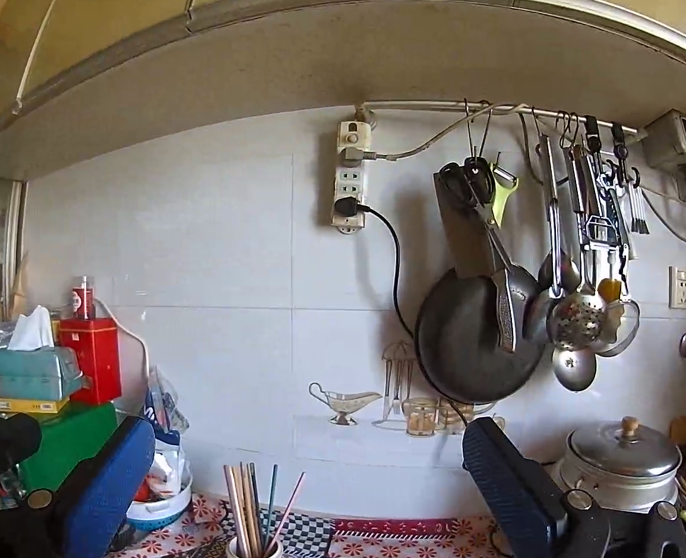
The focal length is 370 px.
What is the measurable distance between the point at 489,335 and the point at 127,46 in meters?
0.698

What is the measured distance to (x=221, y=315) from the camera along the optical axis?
0.688m

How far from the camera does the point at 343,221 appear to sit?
623 millimetres

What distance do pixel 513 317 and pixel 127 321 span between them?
0.772 m

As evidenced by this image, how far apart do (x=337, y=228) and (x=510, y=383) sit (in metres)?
0.400

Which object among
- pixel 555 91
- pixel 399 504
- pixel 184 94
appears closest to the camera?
pixel 555 91

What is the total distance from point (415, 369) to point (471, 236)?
0.253 meters

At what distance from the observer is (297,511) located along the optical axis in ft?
2.108

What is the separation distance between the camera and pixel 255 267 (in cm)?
67.9

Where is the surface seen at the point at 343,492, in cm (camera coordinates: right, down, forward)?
(0.8, 42.2, 64.1)

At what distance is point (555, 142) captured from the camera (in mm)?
544

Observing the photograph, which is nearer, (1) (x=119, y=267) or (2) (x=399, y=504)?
(2) (x=399, y=504)

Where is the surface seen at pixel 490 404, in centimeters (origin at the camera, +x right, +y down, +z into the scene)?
(27.5, 22.1, 60.7)

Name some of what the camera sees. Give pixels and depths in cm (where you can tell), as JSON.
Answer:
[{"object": "dark pan", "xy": [477, 341], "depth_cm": 53.3}, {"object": "lid", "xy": [622, 463]}, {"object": "wall rail", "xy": [554, 115], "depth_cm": 52.8}, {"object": "chopsticks", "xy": [253, 510], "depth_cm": 51.9}]

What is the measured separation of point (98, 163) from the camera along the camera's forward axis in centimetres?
75.4

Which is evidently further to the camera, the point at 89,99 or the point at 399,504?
the point at 399,504

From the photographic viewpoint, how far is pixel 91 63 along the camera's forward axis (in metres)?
0.403

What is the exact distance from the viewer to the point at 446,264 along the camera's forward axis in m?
0.625
